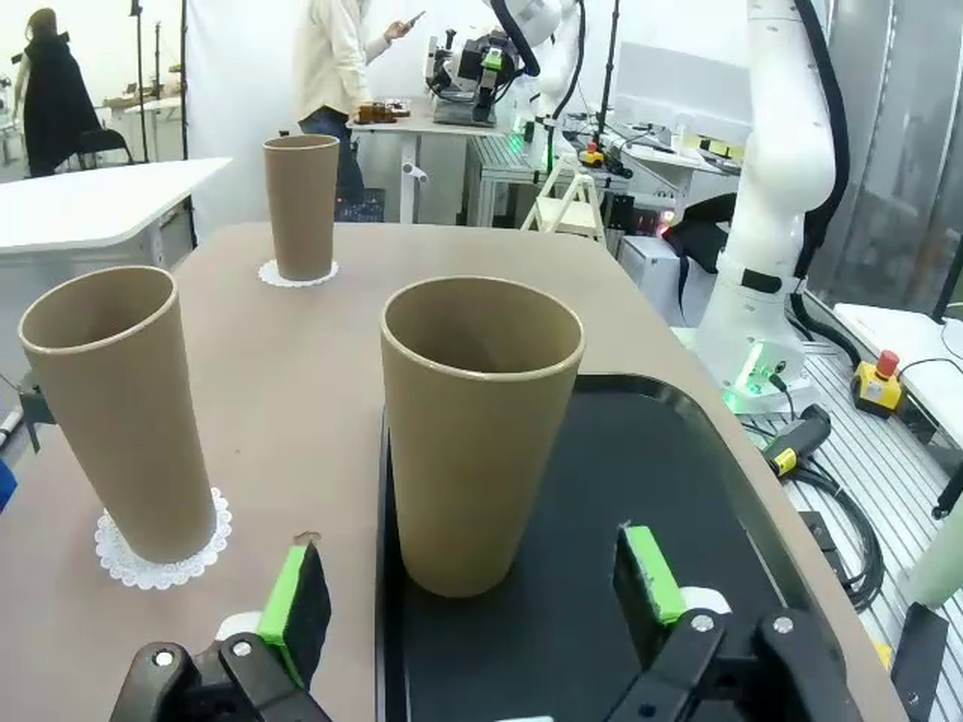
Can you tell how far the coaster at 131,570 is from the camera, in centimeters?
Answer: The camera is separated from the coaster at 131,570 by 26.6 centimeters.
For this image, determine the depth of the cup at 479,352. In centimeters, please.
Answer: In camera coordinates, the cup at 479,352 has a depth of 27.5 centimeters.
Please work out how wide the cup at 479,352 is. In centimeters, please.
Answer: The breadth of the cup at 479,352 is about 7.2 centimeters.
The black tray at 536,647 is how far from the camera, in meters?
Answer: The estimated depth of the black tray at 536,647 from the camera is 0.265 meters.
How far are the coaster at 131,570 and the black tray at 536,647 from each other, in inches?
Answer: Measured in 3D, the distance from the coaster at 131,570 to the black tray at 536,647 is 9.5 inches.
